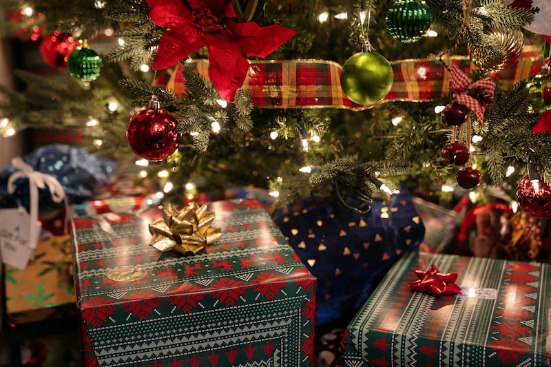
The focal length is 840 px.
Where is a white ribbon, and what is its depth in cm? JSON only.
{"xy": [34, 190], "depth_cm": 138.3}
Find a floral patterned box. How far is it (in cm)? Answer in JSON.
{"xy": [193, 295], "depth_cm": 102.4}
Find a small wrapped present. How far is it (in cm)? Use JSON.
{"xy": [350, 248], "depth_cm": 124.0}
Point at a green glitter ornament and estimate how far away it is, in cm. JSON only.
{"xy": [366, 77], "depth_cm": 102.1}
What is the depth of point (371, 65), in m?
1.021
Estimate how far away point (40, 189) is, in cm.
141.5
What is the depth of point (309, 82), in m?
1.146
